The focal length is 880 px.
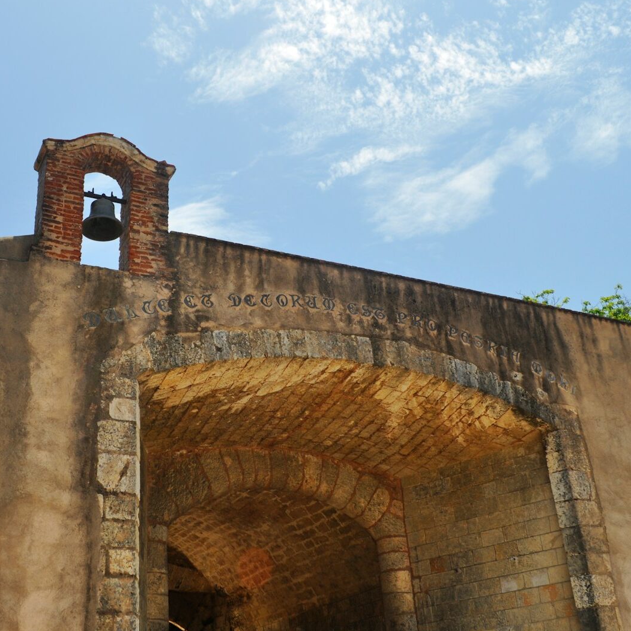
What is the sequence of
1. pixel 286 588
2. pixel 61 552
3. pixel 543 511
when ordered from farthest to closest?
pixel 286 588 → pixel 543 511 → pixel 61 552

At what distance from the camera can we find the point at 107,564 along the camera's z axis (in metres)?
5.11

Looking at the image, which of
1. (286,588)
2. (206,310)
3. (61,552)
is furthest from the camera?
(286,588)

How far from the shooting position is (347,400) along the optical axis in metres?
7.16

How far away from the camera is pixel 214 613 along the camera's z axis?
9752mm

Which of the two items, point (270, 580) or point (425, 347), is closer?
point (425, 347)

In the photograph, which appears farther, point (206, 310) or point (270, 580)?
point (270, 580)

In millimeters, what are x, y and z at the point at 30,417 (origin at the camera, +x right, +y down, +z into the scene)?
(-1730, 619, 5329)

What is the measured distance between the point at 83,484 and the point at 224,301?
171cm

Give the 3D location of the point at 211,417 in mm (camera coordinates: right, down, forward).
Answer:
(-833, 819, 7055)

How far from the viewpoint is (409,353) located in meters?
6.91

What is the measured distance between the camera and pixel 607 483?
7501 mm

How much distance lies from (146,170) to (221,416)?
2032mm

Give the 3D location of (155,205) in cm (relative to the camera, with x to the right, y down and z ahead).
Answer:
(-118, -82, 651)

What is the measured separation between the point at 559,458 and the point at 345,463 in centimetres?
201

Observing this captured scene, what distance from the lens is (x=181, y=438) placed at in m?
7.40

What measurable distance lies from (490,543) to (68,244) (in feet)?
14.4

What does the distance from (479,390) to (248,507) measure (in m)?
2.67

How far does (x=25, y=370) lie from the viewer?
544 centimetres

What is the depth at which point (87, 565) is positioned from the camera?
16.6ft

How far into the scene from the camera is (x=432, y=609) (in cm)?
789

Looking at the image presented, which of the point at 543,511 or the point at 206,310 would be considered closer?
the point at 206,310

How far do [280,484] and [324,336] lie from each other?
6.70ft
